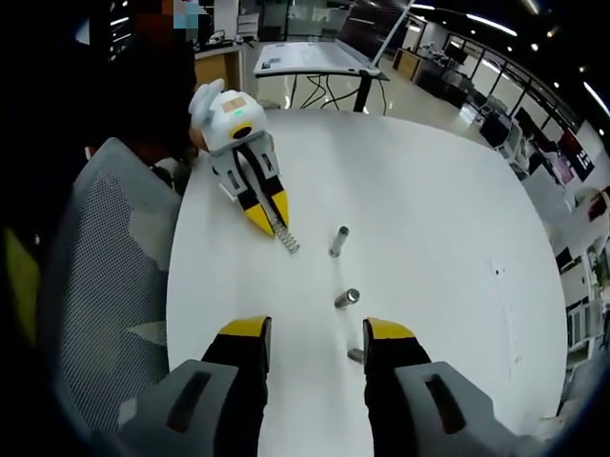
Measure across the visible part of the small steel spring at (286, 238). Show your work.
Real span: about 5.1 cm
Edge pixels: (274, 222), (296, 251)
Span in the image = sqrt((296 - 274)^2 + (251 - 222)^2) = 36 px
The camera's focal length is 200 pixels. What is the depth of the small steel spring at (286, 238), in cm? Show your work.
Depth = focal length * real span / span in the image = 200 * 5.1 / 36 = 28.3 cm
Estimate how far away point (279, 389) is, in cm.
17.8
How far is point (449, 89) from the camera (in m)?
2.92
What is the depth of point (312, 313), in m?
0.23
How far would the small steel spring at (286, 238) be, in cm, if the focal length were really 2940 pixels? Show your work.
Depth = focal length * real span / span in the image = 2940 * 5.1 / 36 = 416.5 cm
